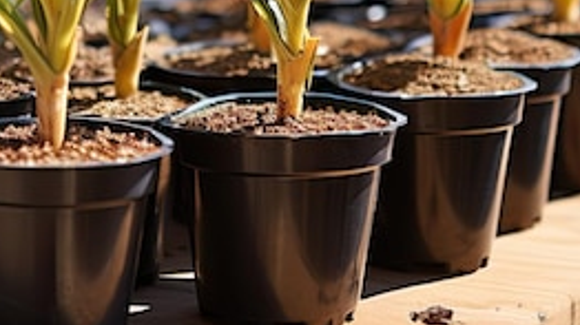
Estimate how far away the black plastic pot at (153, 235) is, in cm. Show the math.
Edges: (184, 87), (137, 284)
Actual span ≈ 22.7 cm
Span in pixels = √((184 - 137)² + (284 - 87)²) = 203 px
Focal length ≈ 1560 px
Depth = focal length × actual span / span in pixels = 1560 × 22.7 / 203 = 174.4 cm
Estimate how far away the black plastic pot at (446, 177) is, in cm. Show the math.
Edges: (430, 54), (430, 271)
Actual span ≈ 25.3 cm
Span in pixels = 271 - 54 = 217 px
Depth = focal length × actual span / span in pixels = 1560 × 25.3 / 217 = 181.9 cm
